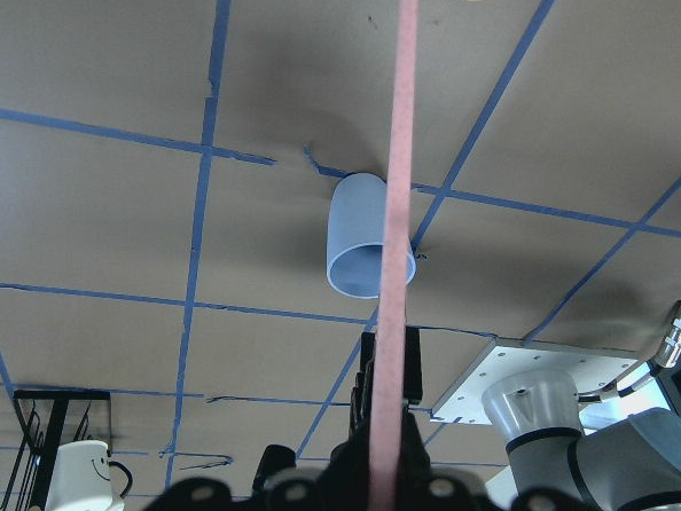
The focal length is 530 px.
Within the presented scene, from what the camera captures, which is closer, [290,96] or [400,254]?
[400,254]

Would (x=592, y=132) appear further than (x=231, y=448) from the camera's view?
No

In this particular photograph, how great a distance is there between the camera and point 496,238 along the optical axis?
0.612 m

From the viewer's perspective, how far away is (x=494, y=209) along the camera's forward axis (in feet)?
1.892

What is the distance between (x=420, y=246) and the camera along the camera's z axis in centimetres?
61.5

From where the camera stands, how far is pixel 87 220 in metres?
0.545

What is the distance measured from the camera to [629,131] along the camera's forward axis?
511 mm

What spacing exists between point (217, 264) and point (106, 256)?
119 mm

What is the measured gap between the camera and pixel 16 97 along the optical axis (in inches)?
17.17

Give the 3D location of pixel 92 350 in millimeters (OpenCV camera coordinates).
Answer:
(-335, 128, 722)

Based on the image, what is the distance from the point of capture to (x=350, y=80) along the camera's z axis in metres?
0.449

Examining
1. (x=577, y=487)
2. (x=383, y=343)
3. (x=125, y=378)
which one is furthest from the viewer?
(x=125, y=378)

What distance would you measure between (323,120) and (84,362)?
1.673ft

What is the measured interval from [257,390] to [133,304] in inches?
10.66

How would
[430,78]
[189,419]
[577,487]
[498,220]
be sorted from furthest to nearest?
[189,419] → [577,487] → [498,220] → [430,78]

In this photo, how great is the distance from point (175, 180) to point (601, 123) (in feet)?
1.339

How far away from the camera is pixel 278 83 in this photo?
445mm

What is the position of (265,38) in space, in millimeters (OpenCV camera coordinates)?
(-59, -170, 415)

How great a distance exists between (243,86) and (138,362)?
18.57 inches

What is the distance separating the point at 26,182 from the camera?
0.502 meters

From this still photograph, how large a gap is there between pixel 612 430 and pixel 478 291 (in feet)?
0.853

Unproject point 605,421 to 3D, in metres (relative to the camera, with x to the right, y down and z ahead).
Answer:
(0.465, 0.290, 0.932)

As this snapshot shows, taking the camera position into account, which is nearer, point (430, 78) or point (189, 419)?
point (430, 78)
